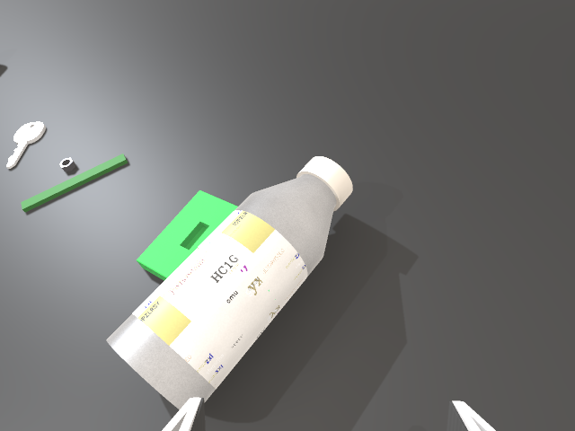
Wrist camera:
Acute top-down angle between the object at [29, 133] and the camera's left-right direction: 87 deg
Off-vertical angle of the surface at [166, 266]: 90 deg
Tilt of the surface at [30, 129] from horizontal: 1 deg
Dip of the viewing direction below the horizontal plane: 51 deg
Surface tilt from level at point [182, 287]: 7 deg
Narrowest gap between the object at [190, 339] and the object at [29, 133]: 9 in
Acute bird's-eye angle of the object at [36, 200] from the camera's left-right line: 29 deg
